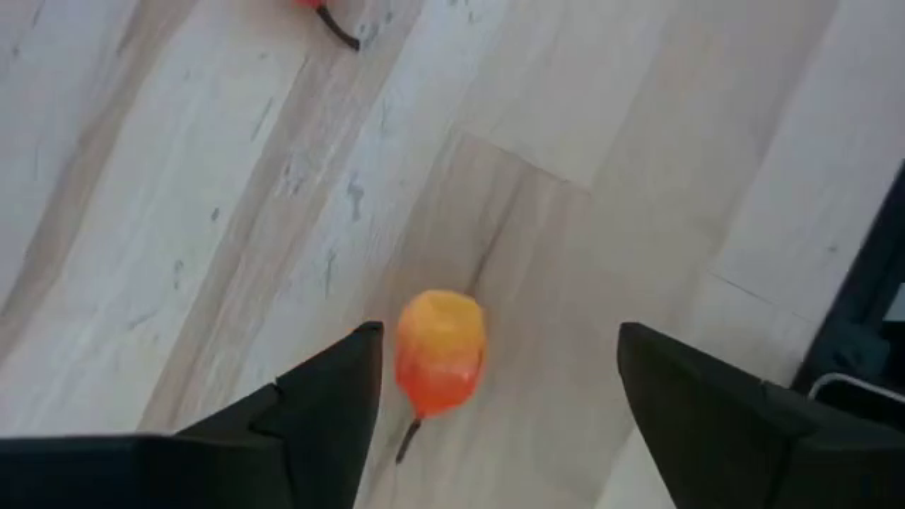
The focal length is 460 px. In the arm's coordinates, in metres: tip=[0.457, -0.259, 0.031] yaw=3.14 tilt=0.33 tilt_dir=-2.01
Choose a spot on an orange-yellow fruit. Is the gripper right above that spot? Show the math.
Orange-yellow fruit: at (440, 351)
Spot straight below the gripper: (486, 327)
Error right in the image ~ -0.013 m
Error up in the image ~ -0.005 m
Image right, in the arm's axes = (cos(yaw), sin(yaw)) = (cos(3.14), sin(3.14)) = (-1.000, 0.002)
Image up, in the arm's axes = (-sin(yaw), cos(yaw)) = (-0.002, -1.000)
Move = error right * image right + error up * image up = -0.013 * (-1.000, 0.002) + (-0.005) * (-0.002, -1.000) = (0.013, 0.005) m
New position = tip + move = (0.457, -0.259) + (0.013, 0.005) = (0.470, -0.254) m
Length of the move = sqrt(0.013**2 + 0.005**2) = 0.014 m
Lined up (within 0.02 m)? 0.014 < 0.02, so yes
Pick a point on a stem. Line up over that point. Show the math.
Stem: at (334, 27)
Spot straight below the gripper: (486, 327)
Error right in the image ~ -0.041 m
Error up in the image ~ 0.086 m
Image right, in the arm's axes = (cos(yaw), sin(yaw)) = (cos(3.14), sin(3.14)) = (-1.000, 0.002)
Image up, in the arm's axes = (-sin(yaw), cos(yaw)) = (-0.002, -1.000)
Move = error right * image right + error up * image up = -0.041 * (-1.000, 0.002) + 0.086 * (-0.002, -1.000) = (0.041, -0.086) m
New position = tip + move = (0.457, -0.259) + (0.041, -0.086) = (0.498, -0.345) m
Length of the move = sqrt(0.041**2 + (-0.086)**2) = 0.095 m
Lined up before moving (within 0.02 m)? 0.095 >= 0.02, so no
